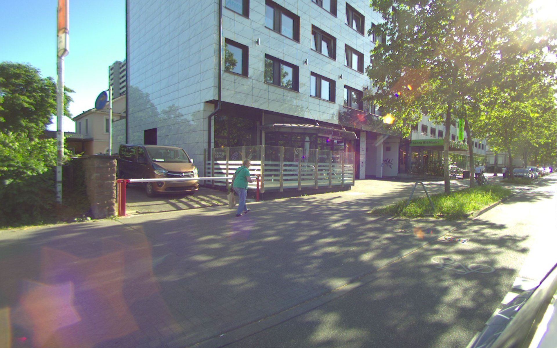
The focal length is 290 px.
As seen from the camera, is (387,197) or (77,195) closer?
(77,195)

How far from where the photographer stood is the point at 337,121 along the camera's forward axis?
835 inches

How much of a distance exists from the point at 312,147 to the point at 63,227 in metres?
14.6

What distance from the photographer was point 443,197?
10382 mm

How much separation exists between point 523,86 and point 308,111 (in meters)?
11.1

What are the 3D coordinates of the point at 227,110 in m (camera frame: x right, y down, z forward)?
(-2.59, -3.18, 15.92)

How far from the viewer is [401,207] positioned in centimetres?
905

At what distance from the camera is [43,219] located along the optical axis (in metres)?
6.77

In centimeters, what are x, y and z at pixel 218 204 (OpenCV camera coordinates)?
(-196, 112, 1006)

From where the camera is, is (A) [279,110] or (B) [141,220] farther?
(A) [279,110]

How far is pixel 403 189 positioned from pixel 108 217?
48.1ft

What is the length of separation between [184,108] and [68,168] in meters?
6.46

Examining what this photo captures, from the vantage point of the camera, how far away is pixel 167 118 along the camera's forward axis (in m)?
17.2

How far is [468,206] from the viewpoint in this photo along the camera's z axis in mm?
9418

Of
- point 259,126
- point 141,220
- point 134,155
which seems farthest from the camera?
point 259,126

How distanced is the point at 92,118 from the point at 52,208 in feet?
110

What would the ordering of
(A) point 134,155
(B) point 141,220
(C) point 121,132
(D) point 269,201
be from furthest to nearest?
1. (C) point 121,132
2. (A) point 134,155
3. (D) point 269,201
4. (B) point 141,220

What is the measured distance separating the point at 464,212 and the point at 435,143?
25.2 metres

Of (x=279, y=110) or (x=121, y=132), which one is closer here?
(x=279, y=110)

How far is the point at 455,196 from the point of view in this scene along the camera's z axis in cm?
1043

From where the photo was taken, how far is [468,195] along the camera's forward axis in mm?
11201

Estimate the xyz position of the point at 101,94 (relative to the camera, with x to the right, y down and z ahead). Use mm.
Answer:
(-5266, -2239, 8757)

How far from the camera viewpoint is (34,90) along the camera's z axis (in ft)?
93.4
